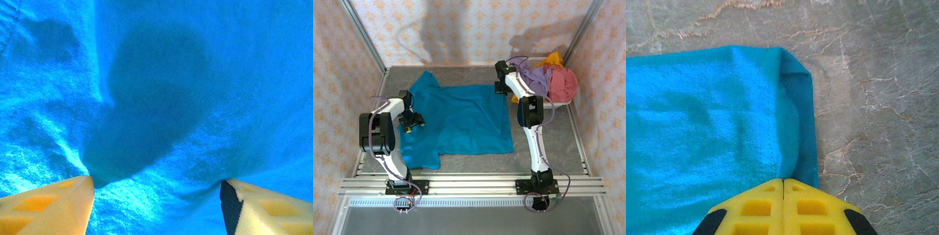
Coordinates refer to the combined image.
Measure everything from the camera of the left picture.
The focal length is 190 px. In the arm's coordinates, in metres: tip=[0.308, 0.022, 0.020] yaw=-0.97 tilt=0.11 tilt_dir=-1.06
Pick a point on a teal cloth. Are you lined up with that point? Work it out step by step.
Teal cloth: pixel (156, 88)
Going straight down, the gripper lands at: (155, 183)
Gap right in the picture ≈ 0.001 m
Gap up in the picture ≈ 0.050 m
Picture right, in the arm's axes = (cos(yaw), sin(yaw)) = (cos(-0.97), sin(-0.97)) = (0.565, -0.825)
Picture up, in the arm's axes = (-sin(yaw), cos(yaw)) = (0.825, 0.565)
Move = gap right · picture right + gap up · picture up = 0.001 · (0.565, -0.825) + 0.050 · (0.825, 0.565) = (0.042, 0.027) m
Target = tip + move = (0.308, 0.022) + (0.042, 0.027) = (0.350, 0.049) m
Length of the move = √(0.042² + 0.027²) = 0.050 m
Lined up (within 0.02 m)? 0.050 ≥ 0.02, so no
